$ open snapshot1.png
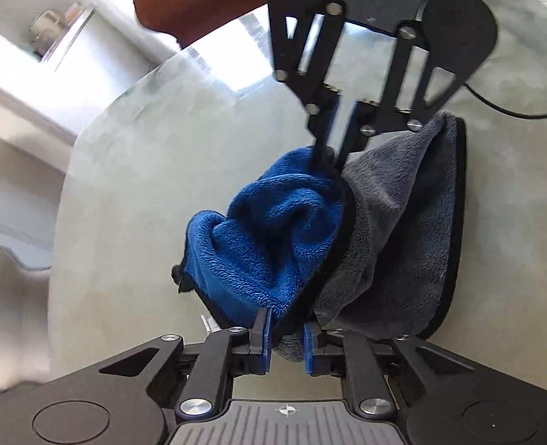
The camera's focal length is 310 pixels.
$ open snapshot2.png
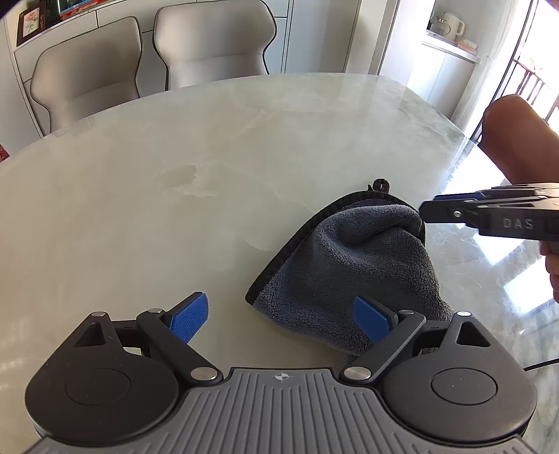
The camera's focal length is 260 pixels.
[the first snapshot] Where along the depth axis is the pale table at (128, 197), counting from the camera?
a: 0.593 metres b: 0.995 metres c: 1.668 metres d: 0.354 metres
d
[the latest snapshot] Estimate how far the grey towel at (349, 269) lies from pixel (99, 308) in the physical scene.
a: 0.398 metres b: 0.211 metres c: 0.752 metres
b
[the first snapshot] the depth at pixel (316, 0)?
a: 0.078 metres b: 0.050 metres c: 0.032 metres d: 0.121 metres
d
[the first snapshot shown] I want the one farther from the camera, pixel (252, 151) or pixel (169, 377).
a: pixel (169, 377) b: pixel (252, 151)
b
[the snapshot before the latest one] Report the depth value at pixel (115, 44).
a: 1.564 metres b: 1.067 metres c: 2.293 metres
a
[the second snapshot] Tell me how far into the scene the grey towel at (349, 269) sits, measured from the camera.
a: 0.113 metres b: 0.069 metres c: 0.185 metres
c
